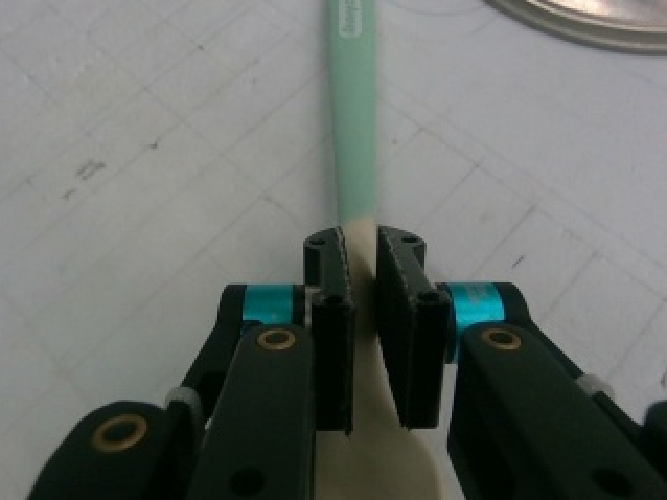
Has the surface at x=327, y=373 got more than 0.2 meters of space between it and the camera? No.
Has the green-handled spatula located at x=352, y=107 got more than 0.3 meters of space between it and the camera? No.
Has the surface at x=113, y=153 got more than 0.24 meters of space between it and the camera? No.
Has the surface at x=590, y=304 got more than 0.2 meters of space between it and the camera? No.
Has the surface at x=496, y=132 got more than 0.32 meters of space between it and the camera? No.
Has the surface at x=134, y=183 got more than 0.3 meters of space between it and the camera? No.
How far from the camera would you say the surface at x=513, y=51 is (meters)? 0.149 meters.
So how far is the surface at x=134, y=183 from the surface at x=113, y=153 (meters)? 0.013 meters.
